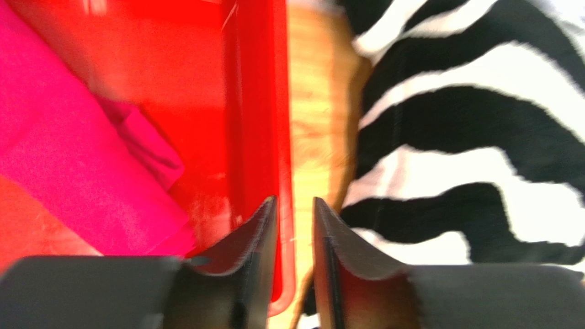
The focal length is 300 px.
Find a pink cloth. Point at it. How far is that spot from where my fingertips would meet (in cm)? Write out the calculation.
Where the fingertips would meet: pixel (295, 205), depth ≈ 14.9 cm
Pink cloth: pixel (94, 174), depth ≈ 21.5 cm
Forward = object depth − fingertip depth = 21.5 − 14.9 = 6.6 cm
Right of the fingertips ≈ -14.7 cm
Down from the fingertips ≈ -1.4 cm
Straight-line distance = √(forward² + right² + down²) = √(6.6² + (-14.7)² + (-1.4)²) = 16.2 cm
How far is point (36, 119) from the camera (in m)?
0.201
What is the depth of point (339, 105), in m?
0.343
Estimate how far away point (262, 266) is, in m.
0.081
